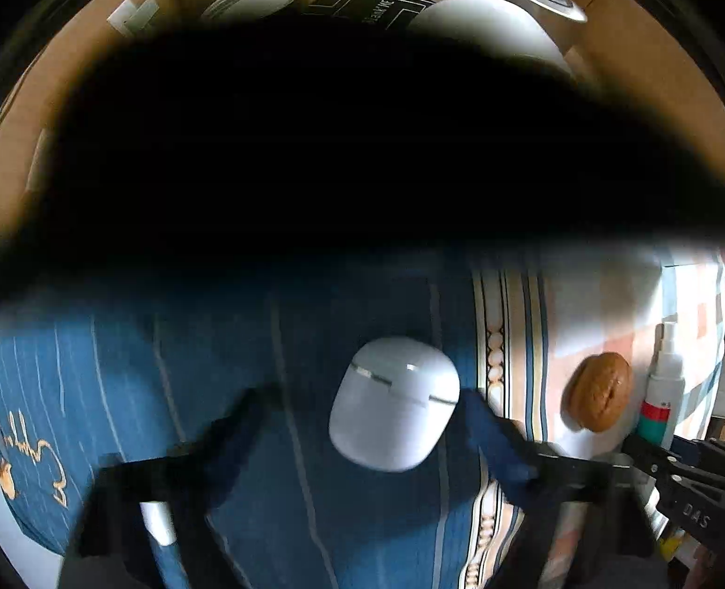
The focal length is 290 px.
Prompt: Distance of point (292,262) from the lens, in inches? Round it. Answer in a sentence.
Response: It's 4 inches away.

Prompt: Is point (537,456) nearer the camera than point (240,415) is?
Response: yes

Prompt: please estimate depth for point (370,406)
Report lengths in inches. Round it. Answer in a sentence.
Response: I'd estimate 4 inches.

